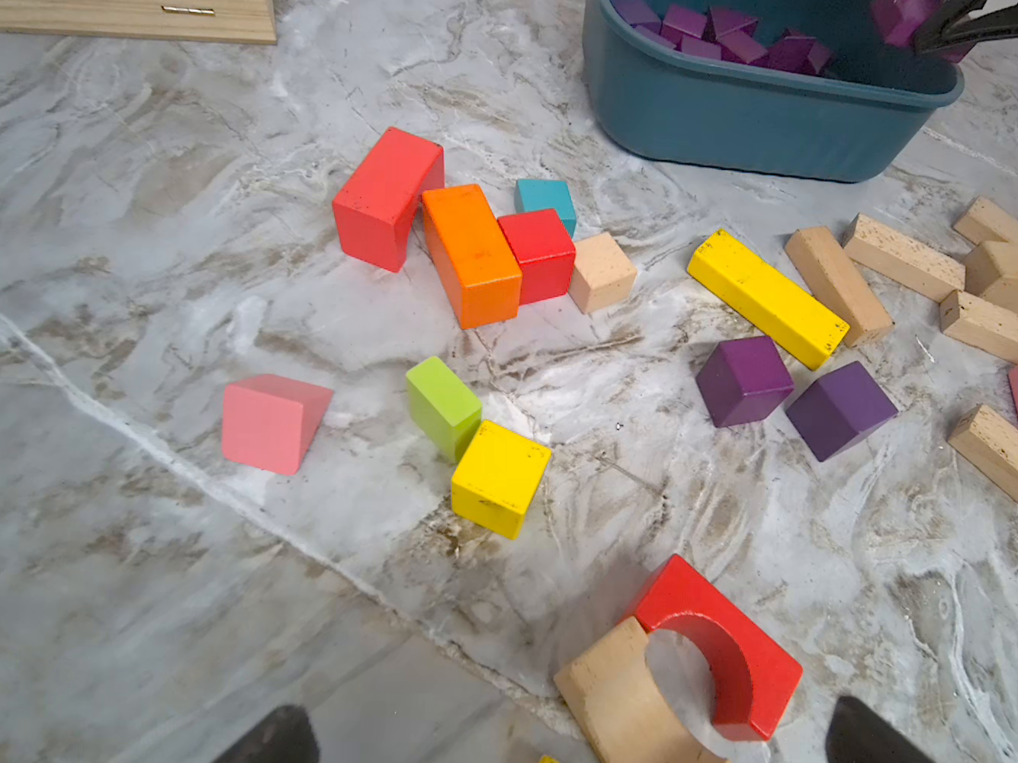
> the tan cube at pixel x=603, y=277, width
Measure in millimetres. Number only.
33
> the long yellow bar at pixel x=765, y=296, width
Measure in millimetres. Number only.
31
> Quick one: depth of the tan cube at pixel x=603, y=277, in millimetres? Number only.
255
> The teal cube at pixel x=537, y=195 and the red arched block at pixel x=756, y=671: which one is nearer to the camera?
red arched block
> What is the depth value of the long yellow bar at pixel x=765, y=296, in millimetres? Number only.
279
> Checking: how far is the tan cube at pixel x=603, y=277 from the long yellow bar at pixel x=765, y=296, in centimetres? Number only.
9
